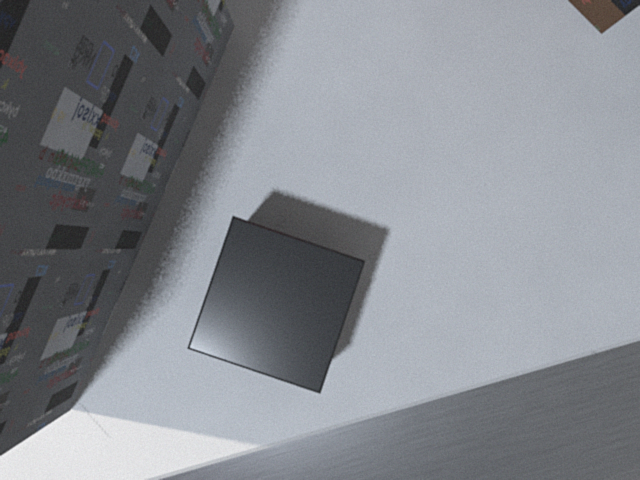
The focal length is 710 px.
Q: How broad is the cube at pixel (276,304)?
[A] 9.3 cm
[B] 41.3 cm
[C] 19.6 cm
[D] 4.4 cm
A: D
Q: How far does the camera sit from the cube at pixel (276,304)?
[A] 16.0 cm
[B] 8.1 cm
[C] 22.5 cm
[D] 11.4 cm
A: C
